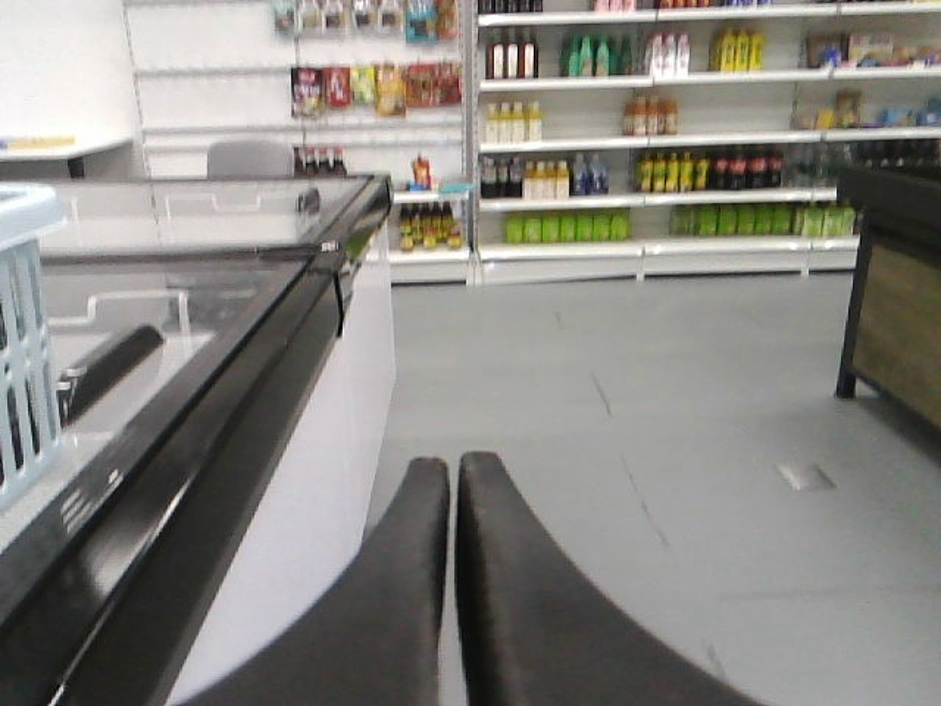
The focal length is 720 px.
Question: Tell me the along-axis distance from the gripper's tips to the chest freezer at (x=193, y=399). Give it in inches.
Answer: 14.1 in

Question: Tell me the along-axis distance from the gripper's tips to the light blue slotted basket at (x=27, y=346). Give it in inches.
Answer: 9.8 in

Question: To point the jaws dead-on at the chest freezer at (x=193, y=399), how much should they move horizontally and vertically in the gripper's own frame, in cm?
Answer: 17.7 cm to the left, 16.8 cm down

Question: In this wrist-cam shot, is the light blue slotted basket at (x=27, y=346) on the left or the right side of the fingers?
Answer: left

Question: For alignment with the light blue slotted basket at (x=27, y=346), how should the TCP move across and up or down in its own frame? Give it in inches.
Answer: 8.5 in to the left, 3.1 in down

